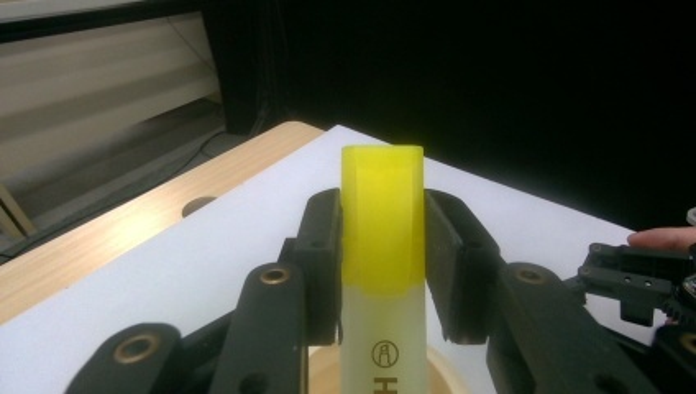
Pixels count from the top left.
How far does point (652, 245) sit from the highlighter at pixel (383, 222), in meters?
Roughly 0.251 m.
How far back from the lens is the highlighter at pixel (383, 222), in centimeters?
Roughly 8.5 cm.
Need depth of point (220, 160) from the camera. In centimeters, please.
Roughly 52.0 cm.
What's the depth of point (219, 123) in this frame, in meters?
Roughly 1.880 m.
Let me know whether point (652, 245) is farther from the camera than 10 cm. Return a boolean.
True
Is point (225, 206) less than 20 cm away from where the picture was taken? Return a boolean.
False
